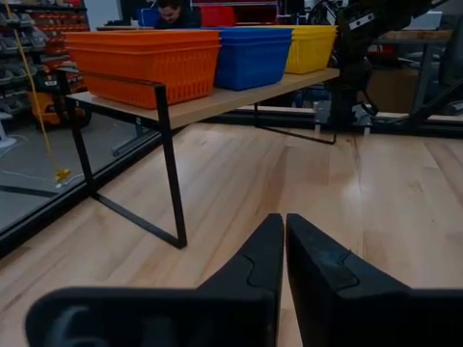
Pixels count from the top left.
shift to point the fingers at the blue basket @ 254,51: 1.8 centimeters left / 6.9 centimeters up
the orange basket @ 168,57 left or right of hand: left
the yellow basket @ 312,37 L/R of the jaws: right
